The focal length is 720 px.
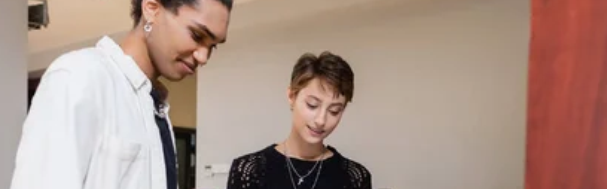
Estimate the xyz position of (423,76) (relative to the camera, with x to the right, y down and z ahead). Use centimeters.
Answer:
(68, -10, 405)

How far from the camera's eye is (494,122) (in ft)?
12.0

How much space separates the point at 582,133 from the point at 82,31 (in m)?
5.60

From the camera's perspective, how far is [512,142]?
3565 mm

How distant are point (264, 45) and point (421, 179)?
157 cm

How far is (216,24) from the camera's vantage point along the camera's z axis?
3.34 ft

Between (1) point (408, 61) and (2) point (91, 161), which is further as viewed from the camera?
(1) point (408, 61)

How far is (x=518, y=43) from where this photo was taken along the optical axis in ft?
11.8

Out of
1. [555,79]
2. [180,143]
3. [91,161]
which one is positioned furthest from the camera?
[180,143]

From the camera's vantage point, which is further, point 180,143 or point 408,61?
point 180,143

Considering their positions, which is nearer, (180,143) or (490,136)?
(490,136)

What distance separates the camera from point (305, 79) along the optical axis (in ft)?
5.16

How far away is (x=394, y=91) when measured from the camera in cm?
419

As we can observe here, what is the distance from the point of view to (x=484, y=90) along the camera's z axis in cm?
374

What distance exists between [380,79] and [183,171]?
473 centimetres

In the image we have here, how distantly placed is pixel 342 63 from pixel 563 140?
0.94 meters

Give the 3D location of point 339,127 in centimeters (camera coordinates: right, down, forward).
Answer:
(23, 20, 448)

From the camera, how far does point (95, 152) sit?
92 cm

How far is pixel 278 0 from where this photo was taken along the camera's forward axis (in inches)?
178

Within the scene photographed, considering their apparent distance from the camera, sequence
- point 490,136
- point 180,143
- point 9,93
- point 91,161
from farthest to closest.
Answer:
point 180,143 > point 490,136 > point 9,93 > point 91,161

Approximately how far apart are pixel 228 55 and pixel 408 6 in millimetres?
1686

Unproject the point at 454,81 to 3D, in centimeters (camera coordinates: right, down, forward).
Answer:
(82, -7, 388)

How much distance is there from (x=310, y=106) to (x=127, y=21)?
13.7 feet
